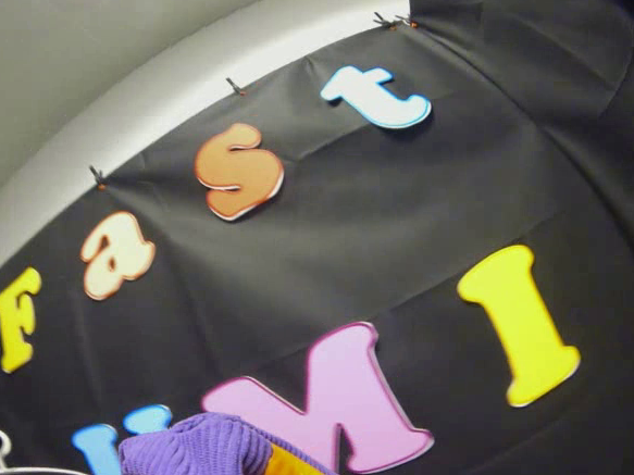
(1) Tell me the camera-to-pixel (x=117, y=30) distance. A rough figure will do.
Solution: 1.4 m
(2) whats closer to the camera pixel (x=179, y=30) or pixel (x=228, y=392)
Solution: Pixel (x=228, y=392)
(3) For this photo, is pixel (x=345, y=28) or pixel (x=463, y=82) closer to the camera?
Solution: Pixel (x=463, y=82)
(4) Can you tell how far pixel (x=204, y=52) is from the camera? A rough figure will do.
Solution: 1.6 m
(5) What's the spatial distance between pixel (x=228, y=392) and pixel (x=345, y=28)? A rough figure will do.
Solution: 1.8 m
